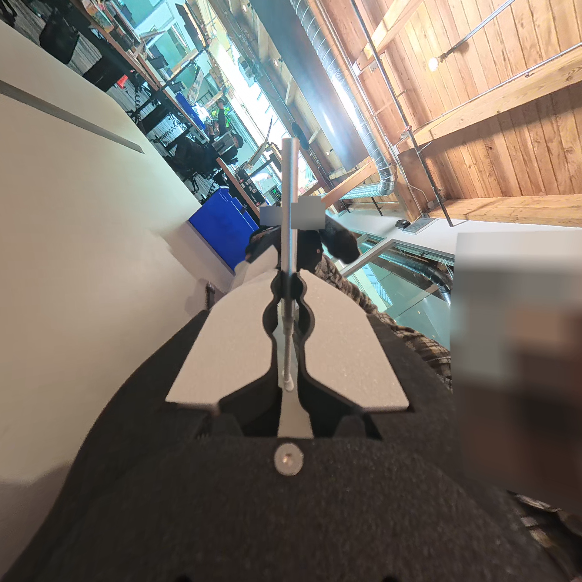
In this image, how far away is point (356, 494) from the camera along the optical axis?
1.77 inches

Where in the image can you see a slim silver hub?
(289, 201)

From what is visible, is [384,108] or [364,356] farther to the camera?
[384,108]

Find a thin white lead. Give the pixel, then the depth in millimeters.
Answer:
(287, 356), 150 millimeters

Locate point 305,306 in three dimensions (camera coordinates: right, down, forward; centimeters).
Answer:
(0.6, 0.6, 9.8)

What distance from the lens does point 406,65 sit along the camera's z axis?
3.156m

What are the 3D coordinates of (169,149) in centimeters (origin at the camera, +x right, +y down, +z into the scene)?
(-208.0, -241.7, 418.3)

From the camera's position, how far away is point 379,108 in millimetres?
3718

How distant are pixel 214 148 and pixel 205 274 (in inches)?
148.94

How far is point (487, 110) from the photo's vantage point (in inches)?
88.10

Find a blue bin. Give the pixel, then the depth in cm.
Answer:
(220, 226), 55.1 cm

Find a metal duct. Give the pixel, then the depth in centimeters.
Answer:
(360, 119), 342.3 centimeters

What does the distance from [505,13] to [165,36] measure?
460.8 centimetres

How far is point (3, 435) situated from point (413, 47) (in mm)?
4398

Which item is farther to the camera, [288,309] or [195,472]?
[288,309]

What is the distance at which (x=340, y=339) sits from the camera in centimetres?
8.3

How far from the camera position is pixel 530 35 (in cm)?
196.2

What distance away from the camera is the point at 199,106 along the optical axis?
15.112 ft

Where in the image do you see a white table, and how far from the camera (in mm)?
(78, 220), 236 mm

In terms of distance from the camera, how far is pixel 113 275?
0.758ft

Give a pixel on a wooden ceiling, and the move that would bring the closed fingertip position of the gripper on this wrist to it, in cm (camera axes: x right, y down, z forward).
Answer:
(472, 110), offset (176.0, -174.1, 222.5)

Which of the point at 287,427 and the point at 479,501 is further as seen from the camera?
the point at 287,427

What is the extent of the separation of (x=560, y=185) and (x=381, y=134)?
2192 mm
